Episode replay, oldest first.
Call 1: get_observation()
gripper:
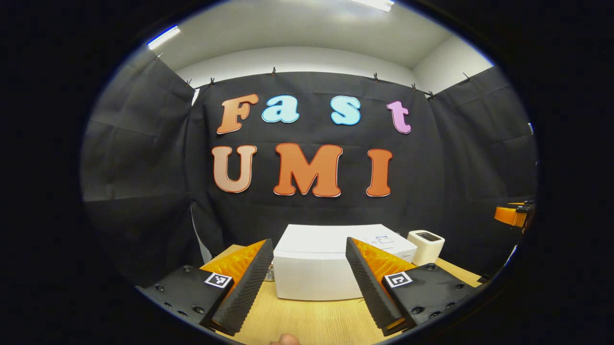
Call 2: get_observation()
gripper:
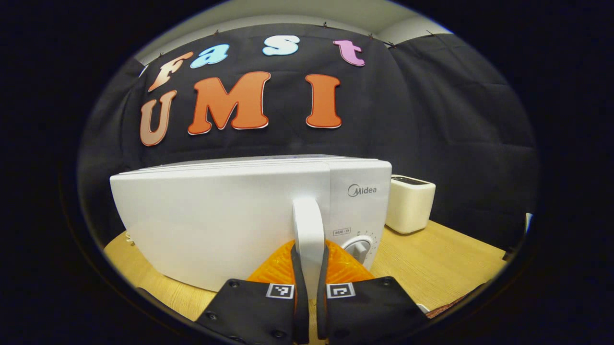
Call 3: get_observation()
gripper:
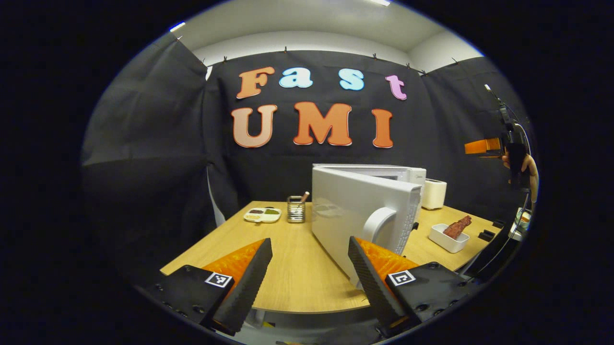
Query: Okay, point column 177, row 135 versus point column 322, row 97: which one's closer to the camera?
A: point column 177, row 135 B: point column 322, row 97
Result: A
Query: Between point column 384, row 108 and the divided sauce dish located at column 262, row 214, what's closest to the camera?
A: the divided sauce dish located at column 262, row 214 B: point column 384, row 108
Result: A
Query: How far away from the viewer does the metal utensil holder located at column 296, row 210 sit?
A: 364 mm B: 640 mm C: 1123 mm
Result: B
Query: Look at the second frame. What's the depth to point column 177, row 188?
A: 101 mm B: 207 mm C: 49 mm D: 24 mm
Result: A
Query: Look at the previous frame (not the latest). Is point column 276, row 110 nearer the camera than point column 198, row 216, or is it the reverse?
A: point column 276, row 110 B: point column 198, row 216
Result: B
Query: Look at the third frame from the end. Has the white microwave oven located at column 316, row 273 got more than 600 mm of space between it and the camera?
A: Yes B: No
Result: B
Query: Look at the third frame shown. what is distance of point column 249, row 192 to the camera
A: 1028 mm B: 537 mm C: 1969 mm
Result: A
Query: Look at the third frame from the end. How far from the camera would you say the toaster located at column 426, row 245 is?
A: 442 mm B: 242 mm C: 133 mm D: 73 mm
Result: A
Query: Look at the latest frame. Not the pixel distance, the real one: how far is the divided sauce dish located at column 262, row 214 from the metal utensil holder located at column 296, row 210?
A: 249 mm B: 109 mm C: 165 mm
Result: C
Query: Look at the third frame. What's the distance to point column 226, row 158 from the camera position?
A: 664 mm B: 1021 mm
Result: B
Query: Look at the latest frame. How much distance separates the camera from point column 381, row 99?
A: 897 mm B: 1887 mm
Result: A
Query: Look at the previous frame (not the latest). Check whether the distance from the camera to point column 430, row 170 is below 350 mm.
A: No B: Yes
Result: A
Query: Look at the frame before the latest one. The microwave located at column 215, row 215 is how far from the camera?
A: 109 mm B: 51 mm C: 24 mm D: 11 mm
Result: A
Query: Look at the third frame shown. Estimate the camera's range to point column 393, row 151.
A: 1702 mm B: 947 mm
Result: B
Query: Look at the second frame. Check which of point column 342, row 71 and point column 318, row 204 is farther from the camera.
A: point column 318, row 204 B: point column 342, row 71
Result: B
